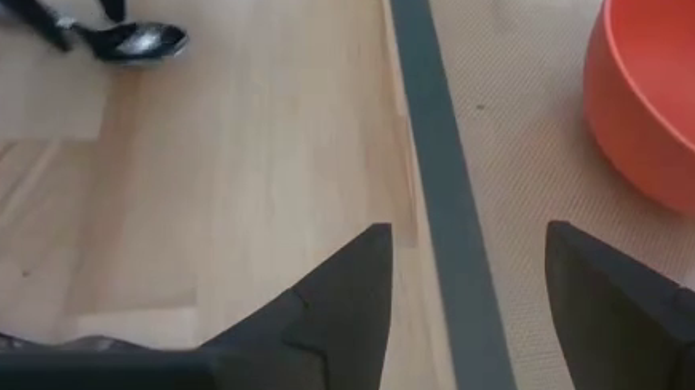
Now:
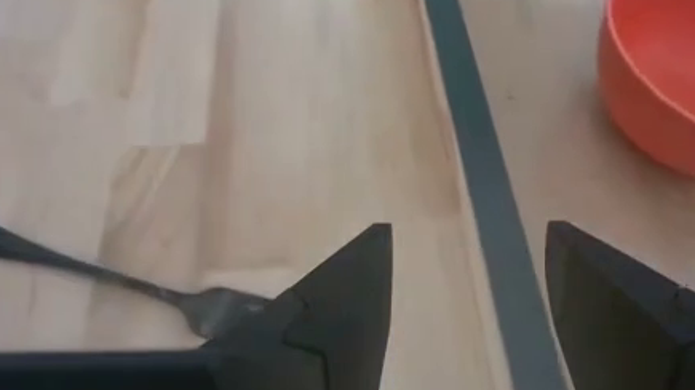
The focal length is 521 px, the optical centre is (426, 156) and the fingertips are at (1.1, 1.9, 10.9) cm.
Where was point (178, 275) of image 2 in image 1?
[37, 321]
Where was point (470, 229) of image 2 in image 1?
[426, 261]
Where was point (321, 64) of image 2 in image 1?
[258, 50]
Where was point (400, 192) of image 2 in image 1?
[343, 217]
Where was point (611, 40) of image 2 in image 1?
[606, 47]
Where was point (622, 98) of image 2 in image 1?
[610, 116]
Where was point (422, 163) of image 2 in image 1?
[373, 180]
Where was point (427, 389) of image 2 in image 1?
out of view
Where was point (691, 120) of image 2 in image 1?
[690, 149]
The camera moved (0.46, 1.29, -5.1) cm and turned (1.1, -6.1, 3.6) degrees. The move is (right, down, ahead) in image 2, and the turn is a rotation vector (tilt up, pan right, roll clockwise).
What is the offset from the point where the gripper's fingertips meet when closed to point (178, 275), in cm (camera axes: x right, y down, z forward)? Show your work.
Same point in image 1: (37, 321)
Lens distortion: small
Without the rotation = (37, 321) rotated by (-1.1, 6.1, -3.6) degrees = (126, 341)
Shift in y = 341 - 275 = 66 px
Pixels from centre = 341 - 156 = 185 px
Depth = (focal length · move down - pixels from centre · move ahead) / shift = (521 · 1.29 - 185 · (-5.1)) / 66 = (672.09 - (-943.5)) / 66 = 1615.59 / 66 = 24.5 cm
Right of the camera ≈ -11.8 cm
Down from the camera ≈ 5.7 cm
Offset = (right, down, depth) - fingertips = (-11.8, 5.7, 24.5) - (1.1, 1.9, 10.9) = (-12.9, 3.8, 13.6) cm
Between the fingers? no
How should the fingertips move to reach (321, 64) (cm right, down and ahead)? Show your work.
Same point in image 1: (258, 50)
Lens distortion: small
Without the rotation = (258, 50) rotated by (-1.1, 6.1, -3.6) degrees = (312, 72)
Shift in x = 312 - 321 = -9 px, too small to triangulate
Depth by eye ≈ 33.6 cm
Right of the camera = (x - centre x) · depth / focal length = (321 - 426) · 33.6 / 521 = -6.8 cm
Down from the camera = (y - centre y) · depth / focal length = (64 - 156) · 33.6 / 521 = -5.9 cm
Offset = (right, down, depth) - fingertips = (-6.8, -5.9, 33.6) - (1.1, 1.9, 10.9) = (-7.9, -7.8, 22.7) cm
Between the fingers? no
